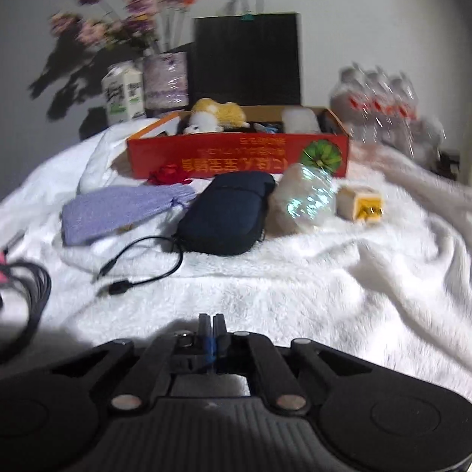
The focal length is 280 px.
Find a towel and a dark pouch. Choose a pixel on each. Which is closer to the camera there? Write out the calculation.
Towel: pixel (411, 294), depth ≈ 16.9 cm
Dark pouch: pixel (224, 221), depth ≈ 22.4 cm
Depths: 16.9 < 22.4
Answer: towel
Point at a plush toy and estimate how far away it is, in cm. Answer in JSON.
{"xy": [229, 113], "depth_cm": 47.5}
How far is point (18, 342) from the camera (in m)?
0.171
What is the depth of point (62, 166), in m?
0.439
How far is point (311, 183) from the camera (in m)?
0.224
